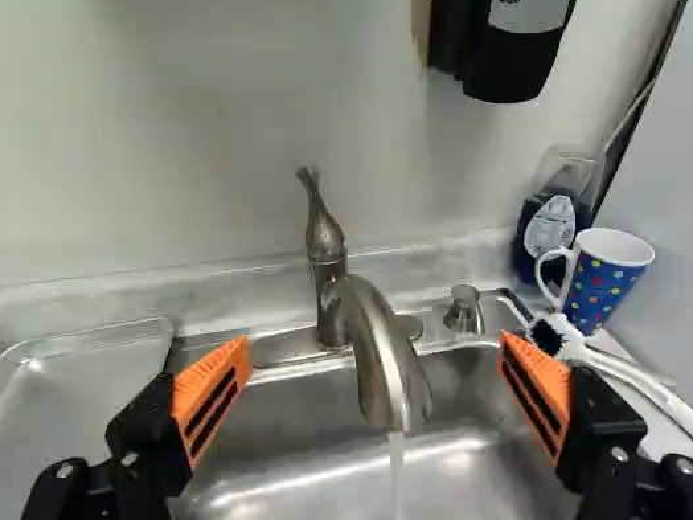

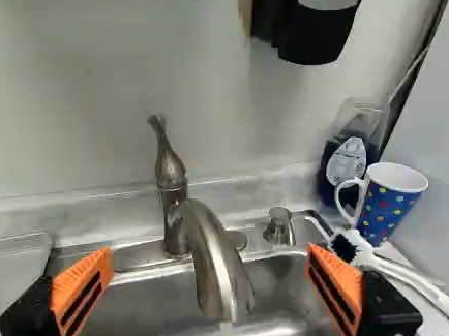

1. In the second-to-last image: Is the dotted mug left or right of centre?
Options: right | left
right
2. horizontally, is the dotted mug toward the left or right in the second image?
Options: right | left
right
